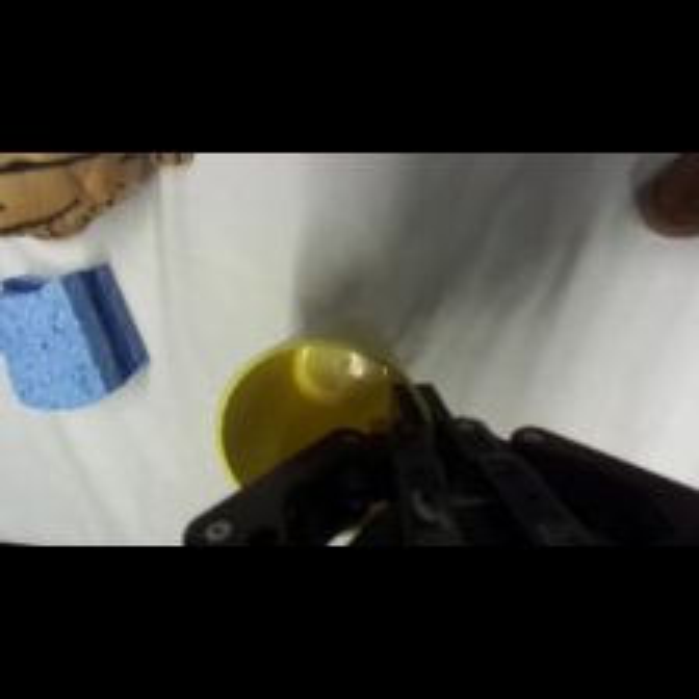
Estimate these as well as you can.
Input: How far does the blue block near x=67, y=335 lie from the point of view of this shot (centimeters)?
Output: 20.7 cm.
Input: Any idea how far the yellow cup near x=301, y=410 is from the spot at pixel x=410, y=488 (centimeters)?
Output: 12.1 cm.
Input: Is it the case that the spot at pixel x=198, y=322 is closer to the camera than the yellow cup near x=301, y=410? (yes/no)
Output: No.
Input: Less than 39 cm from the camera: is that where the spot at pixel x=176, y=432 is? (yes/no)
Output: Yes.
